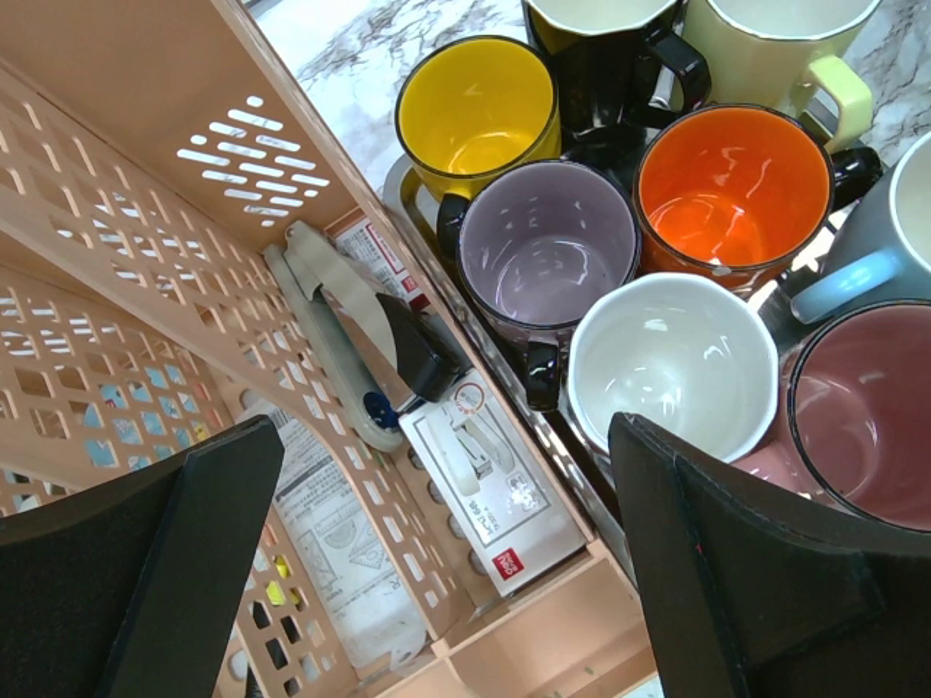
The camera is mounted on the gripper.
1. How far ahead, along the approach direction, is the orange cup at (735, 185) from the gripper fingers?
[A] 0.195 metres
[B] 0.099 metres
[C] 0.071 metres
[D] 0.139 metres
A
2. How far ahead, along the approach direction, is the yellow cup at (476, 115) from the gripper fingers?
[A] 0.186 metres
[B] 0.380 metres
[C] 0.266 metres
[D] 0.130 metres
C
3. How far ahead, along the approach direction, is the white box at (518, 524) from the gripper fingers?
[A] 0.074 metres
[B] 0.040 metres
B
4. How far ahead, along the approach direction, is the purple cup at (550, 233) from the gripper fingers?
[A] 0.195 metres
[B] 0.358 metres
A
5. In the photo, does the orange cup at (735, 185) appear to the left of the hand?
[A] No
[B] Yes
A
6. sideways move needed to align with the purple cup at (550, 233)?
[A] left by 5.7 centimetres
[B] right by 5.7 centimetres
B
